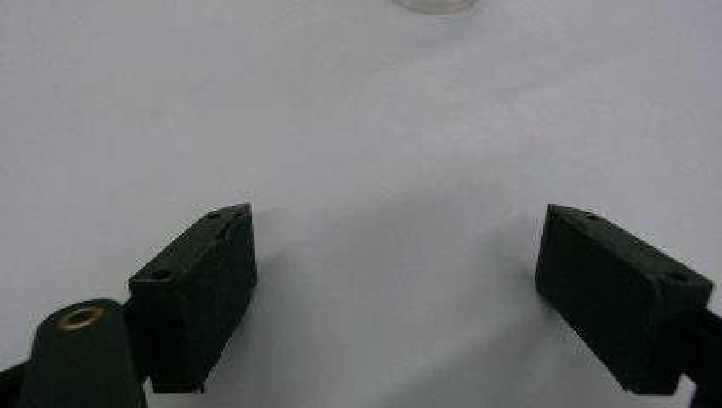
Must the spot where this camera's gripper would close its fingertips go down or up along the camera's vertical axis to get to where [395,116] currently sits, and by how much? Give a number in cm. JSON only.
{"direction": "up", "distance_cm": 4.0}

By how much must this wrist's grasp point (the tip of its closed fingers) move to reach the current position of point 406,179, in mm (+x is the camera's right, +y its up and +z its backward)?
(6, 16, -12)

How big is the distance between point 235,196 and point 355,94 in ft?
0.20

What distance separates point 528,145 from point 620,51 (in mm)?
69

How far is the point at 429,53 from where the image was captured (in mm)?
154

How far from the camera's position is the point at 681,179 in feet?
0.40

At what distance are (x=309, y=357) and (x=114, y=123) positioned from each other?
115 millimetres

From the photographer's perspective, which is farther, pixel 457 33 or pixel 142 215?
pixel 457 33

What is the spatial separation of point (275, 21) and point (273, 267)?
117mm

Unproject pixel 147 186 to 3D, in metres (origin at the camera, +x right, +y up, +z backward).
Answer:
(-0.073, 0.006, -0.126)

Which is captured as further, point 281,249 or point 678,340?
point 281,249

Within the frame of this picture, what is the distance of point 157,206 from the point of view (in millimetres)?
122

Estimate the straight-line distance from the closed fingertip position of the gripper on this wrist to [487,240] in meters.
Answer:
0.03

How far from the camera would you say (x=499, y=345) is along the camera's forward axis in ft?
0.33

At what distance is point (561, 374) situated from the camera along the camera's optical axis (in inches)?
3.76

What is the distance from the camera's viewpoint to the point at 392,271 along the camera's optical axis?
11.0cm

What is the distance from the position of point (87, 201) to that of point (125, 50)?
76mm

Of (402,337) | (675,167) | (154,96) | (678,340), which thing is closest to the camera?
(678,340)

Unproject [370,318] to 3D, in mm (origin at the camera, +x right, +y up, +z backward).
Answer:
(3, -32, -103)

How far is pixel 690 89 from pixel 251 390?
18.7cm

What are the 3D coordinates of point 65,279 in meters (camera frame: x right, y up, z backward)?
(-0.089, -0.023, -0.111)

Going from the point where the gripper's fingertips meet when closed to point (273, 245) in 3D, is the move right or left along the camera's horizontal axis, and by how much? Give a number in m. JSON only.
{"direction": "left", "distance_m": 0.037}

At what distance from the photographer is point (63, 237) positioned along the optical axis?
117mm

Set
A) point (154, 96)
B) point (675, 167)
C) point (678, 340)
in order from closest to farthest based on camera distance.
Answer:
1. point (678, 340)
2. point (675, 167)
3. point (154, 96)

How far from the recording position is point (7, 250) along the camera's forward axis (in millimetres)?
115

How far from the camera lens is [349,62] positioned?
153mm

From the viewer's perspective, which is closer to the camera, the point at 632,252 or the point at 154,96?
the point at 632,252
